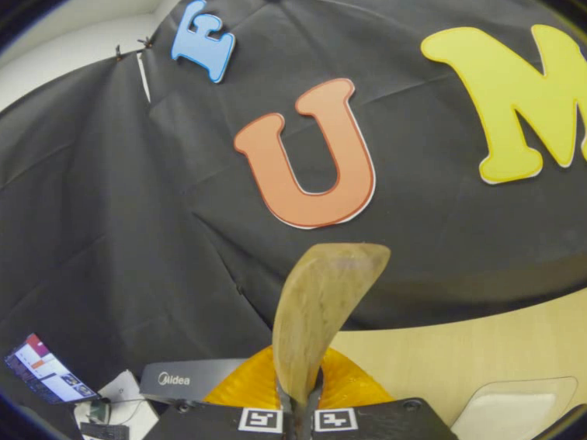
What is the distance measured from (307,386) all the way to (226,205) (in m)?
0.70

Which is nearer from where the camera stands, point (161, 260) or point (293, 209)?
point (293, 209)

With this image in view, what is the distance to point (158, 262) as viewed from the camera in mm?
739

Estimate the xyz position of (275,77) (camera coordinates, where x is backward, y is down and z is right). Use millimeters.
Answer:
(-490, -365, -40)

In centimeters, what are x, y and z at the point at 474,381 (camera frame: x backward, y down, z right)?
(-29.5, 33.0, 34.8)

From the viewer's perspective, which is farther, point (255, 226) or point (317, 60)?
point (255, 226)

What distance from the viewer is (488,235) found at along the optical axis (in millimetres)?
375

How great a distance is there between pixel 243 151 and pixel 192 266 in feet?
1.46

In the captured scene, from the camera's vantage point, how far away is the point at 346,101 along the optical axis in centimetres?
43.5

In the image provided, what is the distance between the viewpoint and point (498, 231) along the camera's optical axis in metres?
0.36

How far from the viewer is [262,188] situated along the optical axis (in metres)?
0.64

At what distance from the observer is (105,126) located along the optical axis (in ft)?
2.38

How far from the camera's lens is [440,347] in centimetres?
43.0

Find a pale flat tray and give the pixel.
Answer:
(515,413)

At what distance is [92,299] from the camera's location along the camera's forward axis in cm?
66.7

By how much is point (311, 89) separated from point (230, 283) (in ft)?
2.31

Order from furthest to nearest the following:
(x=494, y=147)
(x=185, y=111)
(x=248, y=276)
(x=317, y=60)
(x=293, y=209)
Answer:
(x=248, y=276), (x=185, y=111), (x=293, y=209), (x=317, y=60), (x=494, y=147)
